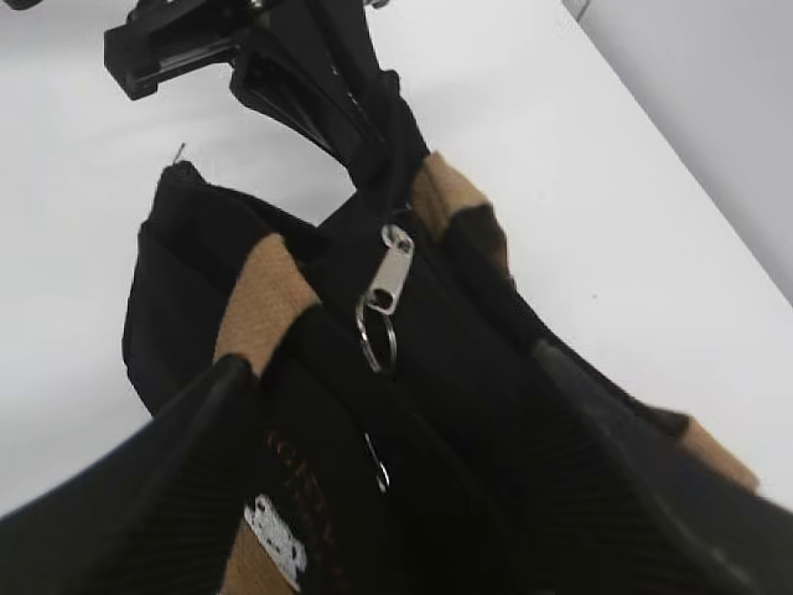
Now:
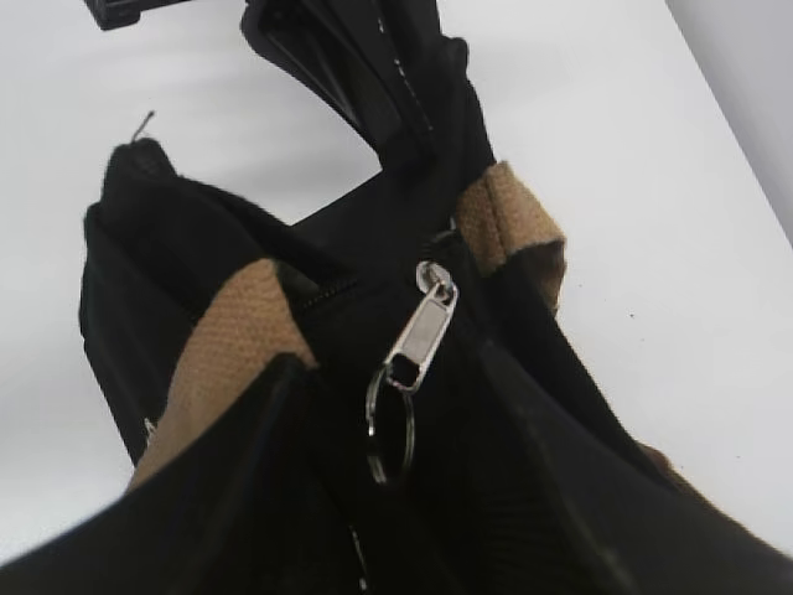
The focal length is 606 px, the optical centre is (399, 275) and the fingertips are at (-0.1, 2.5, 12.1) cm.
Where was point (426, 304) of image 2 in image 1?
[392, 253]
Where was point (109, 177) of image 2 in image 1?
[158, 193]
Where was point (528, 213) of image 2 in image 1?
[459, 186]
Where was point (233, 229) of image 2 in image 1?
[249, 217]
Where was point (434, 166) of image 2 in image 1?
[389, 169]
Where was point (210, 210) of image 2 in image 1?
[231, 204]
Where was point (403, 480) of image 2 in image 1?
[393, 369]
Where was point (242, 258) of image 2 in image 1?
[257, 236]
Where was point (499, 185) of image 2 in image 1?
[435, 168]
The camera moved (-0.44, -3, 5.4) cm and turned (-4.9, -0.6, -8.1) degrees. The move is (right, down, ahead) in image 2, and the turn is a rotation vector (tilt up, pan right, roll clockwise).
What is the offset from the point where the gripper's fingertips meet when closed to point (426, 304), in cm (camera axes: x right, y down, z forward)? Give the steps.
Same point in image 1: (392, 253)
Lens distortion: small
Corrected for the turn = (392, 253) rotated by (4.9, 0.6, 8.1) degrees = (405, 201)
Disparity in y = 201 - 304 = -103 px
Pixels from centre = 201 - 275 = -74 px
Depth = (focal length · move down - pixels from centre · move ahead) / disparity = (606 · (-3) - (-74) · 5.4) / (-103) = (-1818 - (-399.6)) / (-103) = -1418.4 / (-103) = 13.8 cm
Right of the camera = (x - centre x) · depth / focal length = (426 - 399) · 13.8 / 606 = 0.6 cm
Down from the camera = (y - centre y) · depth / focal length = (304 - 275) · 13.8 / 606 = 0.7 cm
From the fingertips = (right, down, depth) - fingertips = (0.6, 0.7, 13.8) - (-0.1, 2.5, 12.1) = (0.7, -1.8, 1.7) cm
Between the fingers? no
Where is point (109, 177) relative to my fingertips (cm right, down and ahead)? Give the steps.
Same point in image 1: (158, 193)
Lens distortion: small
Corrected for the turn = (158, 193) rotated by (4.9, 0.6, 8.1) degrees = (179, 107)
Disparity in x = 179 - 109 = 70 px
Pixels from centre = 179 - 399 = -220 px
Depth = (focal length · move right - pixels from centre · move ahead) / disparity = (606 · (-0.44) - (-220) · 5.4) / 70 = (-266.64 - (-1188)) / 70 = 921.36 / 70 = 13.2 cm
Right of the camera = (x - centre x) · depth / focal length = (109 - 399) · 13.2 / 606 = -6.3 cm
Down from the camera = (y - centre y) · depth / focal length = (177 - 275) · 13.2 / 606 = -2.1 cm
From the fingertips = (right, down, depth) - fingertips = (-6.3, -2.1, 13.2) - (-0.1, 2.5, 12.1) = (-6.2, -4.6, 1.1) cm
Between the fingers? no
